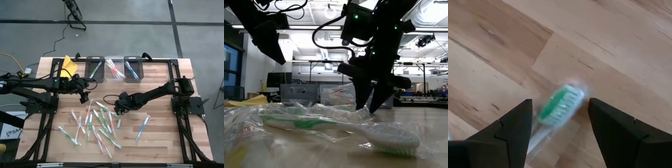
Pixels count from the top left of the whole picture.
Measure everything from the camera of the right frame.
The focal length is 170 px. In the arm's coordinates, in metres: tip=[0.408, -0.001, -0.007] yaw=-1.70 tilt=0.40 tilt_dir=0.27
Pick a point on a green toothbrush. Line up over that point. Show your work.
Green toothbrush: at (554, 108)
Going straight down, the gripper lands at: (563, 104)
Gap right in the picture: about -0.006 m
Gap up in the picture: about -0.003 m
Picture right, in the arm's axes = (cos(yaw), sin(yaw)) = (cos(-1.70), sin(-1.70)) = (-0.129, -0.992)
Picture up, in the arm's axes = (-sin(yaw), cos(yaw)) = (0.992, -0.129)
Move = gap right * picture right + gap up * picture up = -0.006 * (-0.129, -0.992) + (-0.003) * (0.992, -0.129) = (-0.002, 0.006) m
Goal = tip + move = (0.408, -0.001) + (-0.002, 0.006) = (0.406, 0.005) m
Distance to move = sqrt((-0.002)^2 + 0.006^2) = 0.006 m
Lined up before moving (within 0.02 m)? 0.006 < 0.02, so yes
